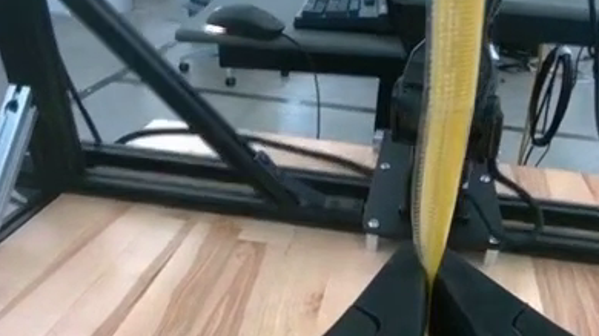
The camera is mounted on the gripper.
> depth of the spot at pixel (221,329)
36.4 centimetres
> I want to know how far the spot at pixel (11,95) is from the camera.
45.5 centimetres
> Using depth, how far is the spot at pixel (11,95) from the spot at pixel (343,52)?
41.8 centimetres
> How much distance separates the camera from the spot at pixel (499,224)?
42.5 centimetres
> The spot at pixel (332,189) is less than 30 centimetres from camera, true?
Nope
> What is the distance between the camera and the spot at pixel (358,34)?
75.9 centimetres
